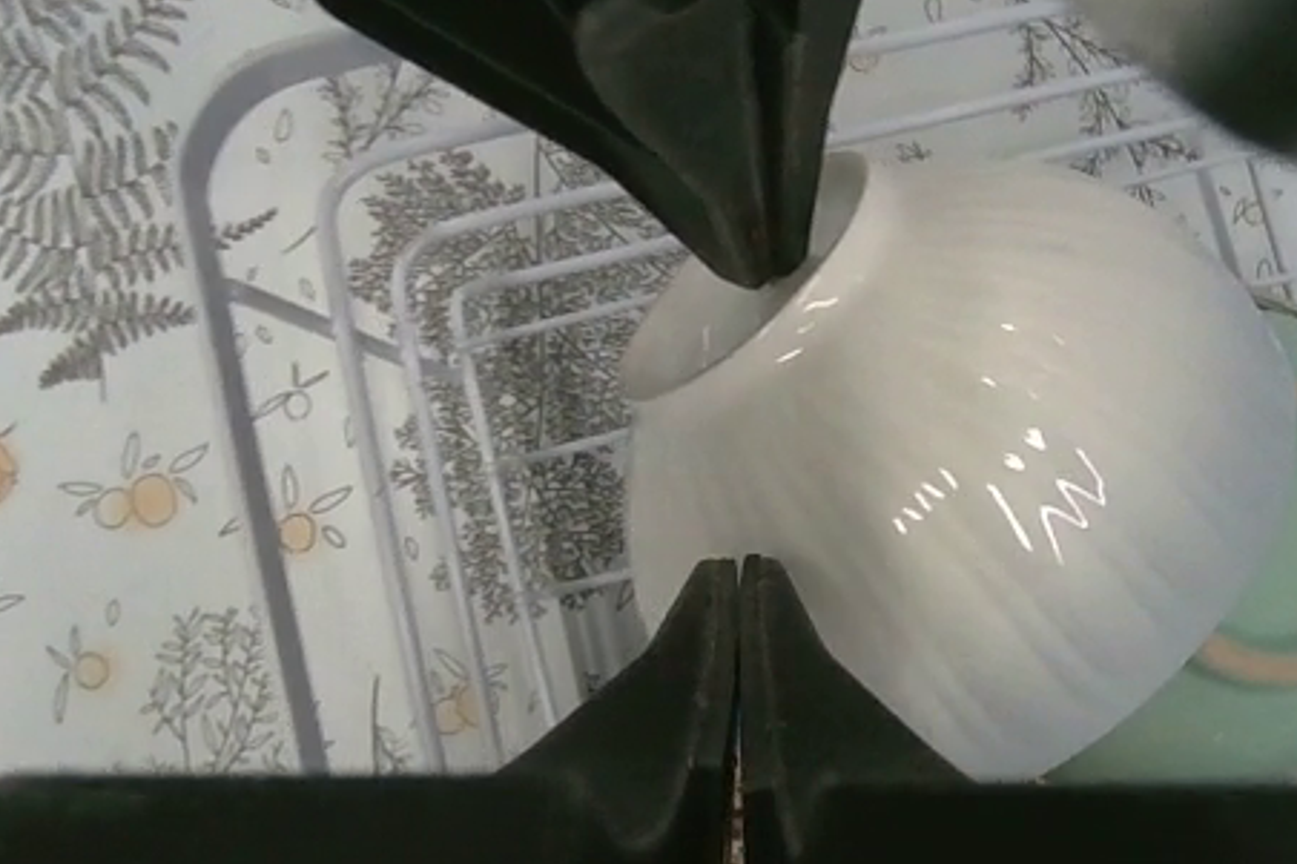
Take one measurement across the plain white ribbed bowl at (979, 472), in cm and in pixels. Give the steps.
Actual size ≈ 10.0 cm
Edge pixels: (653, 308), (1250, 574)
Apparent size = √((1250 - 653)² + (574 - 308)²) = 654 px
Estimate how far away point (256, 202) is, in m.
0.285
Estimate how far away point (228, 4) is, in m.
0.292
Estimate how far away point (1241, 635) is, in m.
0.185
